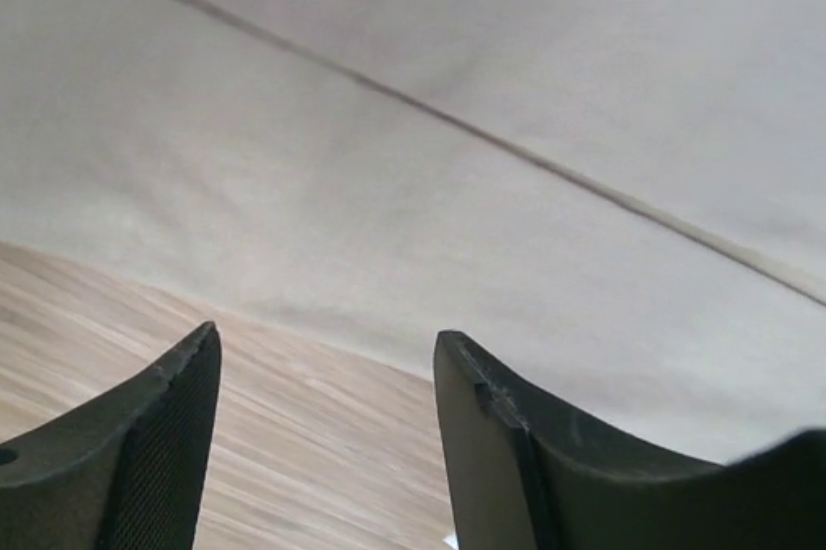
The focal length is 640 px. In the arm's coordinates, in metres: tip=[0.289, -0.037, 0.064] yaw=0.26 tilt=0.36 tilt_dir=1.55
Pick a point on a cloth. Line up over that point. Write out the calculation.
Cloth: pixel (38, 102)
Where the gripper would land: (312, 220)
Gap right in the image ~ -0.074 m
Gap up in the image ~ 0.040 m
Image right, in the arm's axes = (cos(yaw), sin(yaw)) = (cos(0.26), sin(0.26)) = (0.966, 0.257)
Image up, in the arm's axes = (-sin(yaw), cos(yaw)) = (-0.257, 0.966)
Move = gap right * image right + gap up * image up = -0.074 * (0.966, 0.257) + 0.040 * (-0.257, 0.966) = (-0.082, 0.020) m
Goal = tip + move = (0.289, -0.037) + (-0.082, 0.020) = (0.207, -0.017) m
Length of the move = sqrt((-0.082)**2 + 0.020**2) = 0.084 m
Already lined up (within 0.02 m)? 0.084 >= 0.02, so no
